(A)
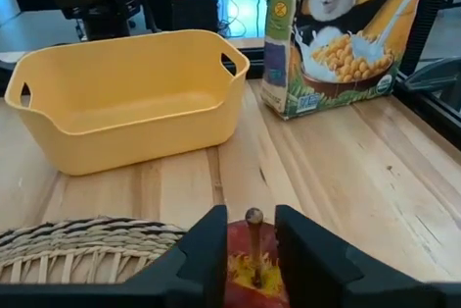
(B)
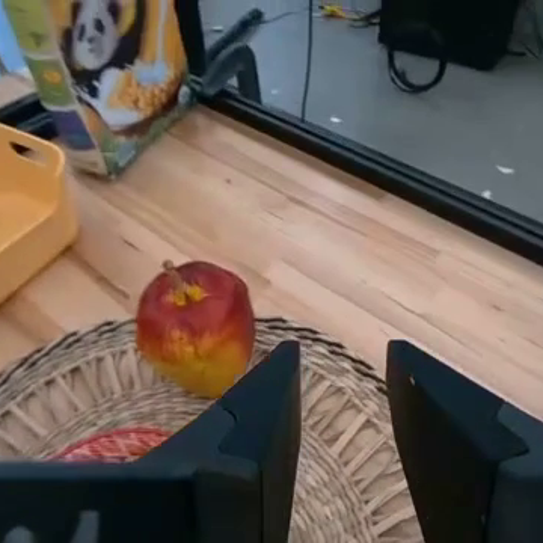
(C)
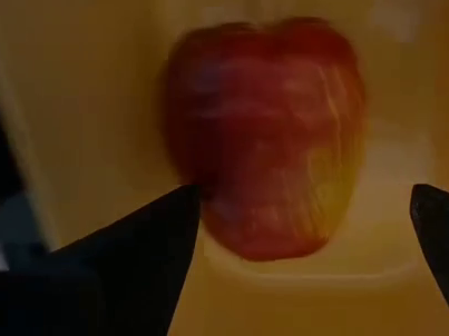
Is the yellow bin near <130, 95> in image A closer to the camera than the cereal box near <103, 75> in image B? Yes
